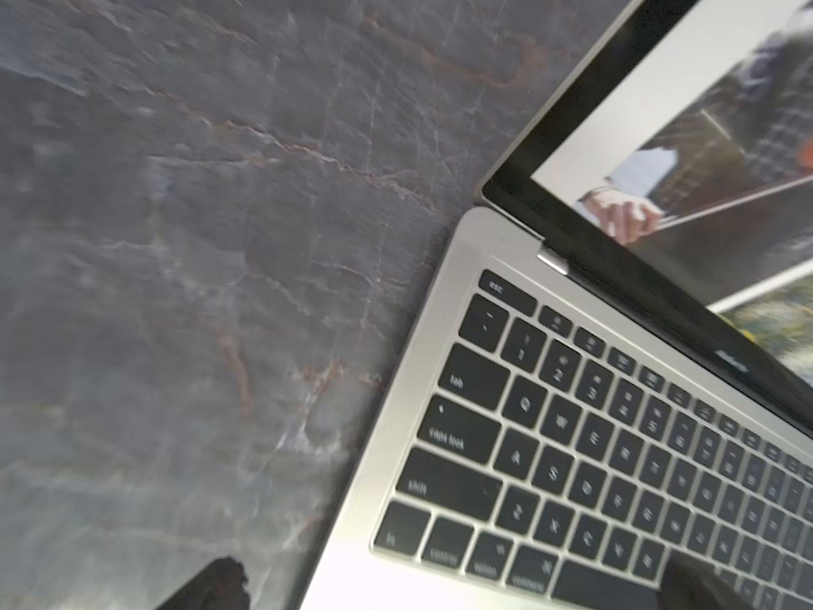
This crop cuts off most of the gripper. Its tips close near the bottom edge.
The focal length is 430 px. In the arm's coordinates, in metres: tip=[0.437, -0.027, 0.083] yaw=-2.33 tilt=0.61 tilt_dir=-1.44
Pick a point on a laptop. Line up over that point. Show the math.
Laptop: at (737, 303)
Going straight down, the gripper lands at: (377, 497)
Offset right in the image: about 0.142 m
Offset up in the image: about 0.064 m
Image right, in the arm's axes = (cos(yaw), sin(yaw)) = (cos(-2.33), sin(-2.33)) = (-0.688, -0.725)
Image up, in the arm's axes = (-sin(yaw), cos(yaw)) = (0.725, -0.688)
Move = offset right * image right + offset up * image up = 0.142 * (-0.688, -0.725) + 0.064 * (0.725, -0.688) = (-0.051, -0.147) m
New position = tip + move = (0.437, -0.027) + (-0.051, -0.147) = (0.386, -0.174) m
Length of the move = sqrt((-0.051)^2 + (-0.147)^2) = 0.156 m
Lined up to begin with (within 0.02 m)? 0.156 >= 0.02, so no
